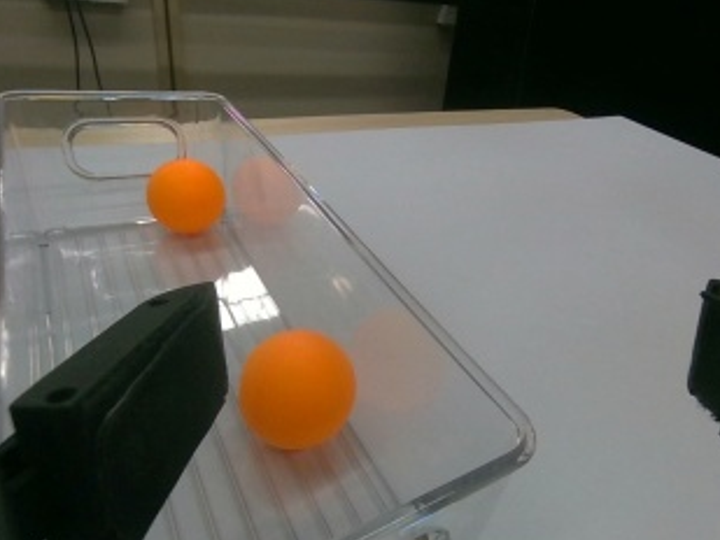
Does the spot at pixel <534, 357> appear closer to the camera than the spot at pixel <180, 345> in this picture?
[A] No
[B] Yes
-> A
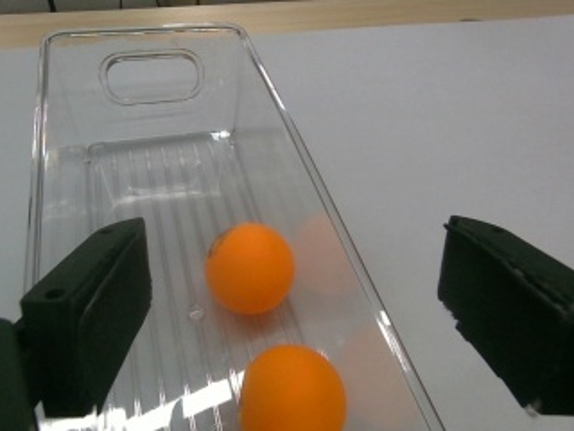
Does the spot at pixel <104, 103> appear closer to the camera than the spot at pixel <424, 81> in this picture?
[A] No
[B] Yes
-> B
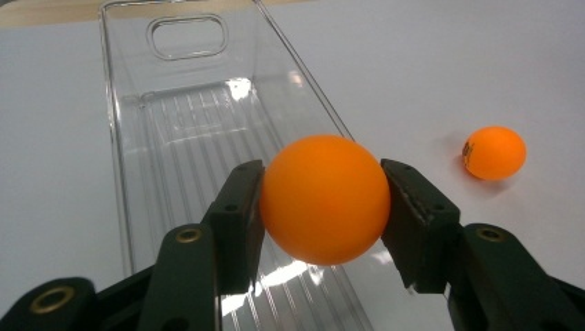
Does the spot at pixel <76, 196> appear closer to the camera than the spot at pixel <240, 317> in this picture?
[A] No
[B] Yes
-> A
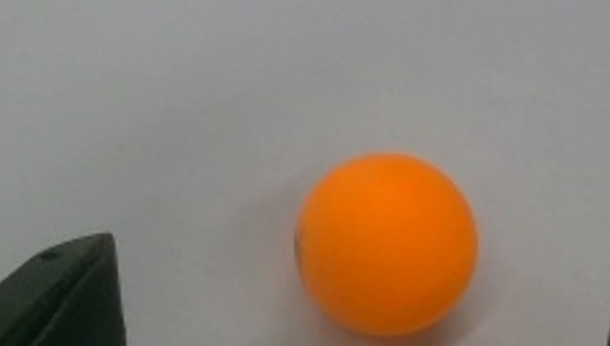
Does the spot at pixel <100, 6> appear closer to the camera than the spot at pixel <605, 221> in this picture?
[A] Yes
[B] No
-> B
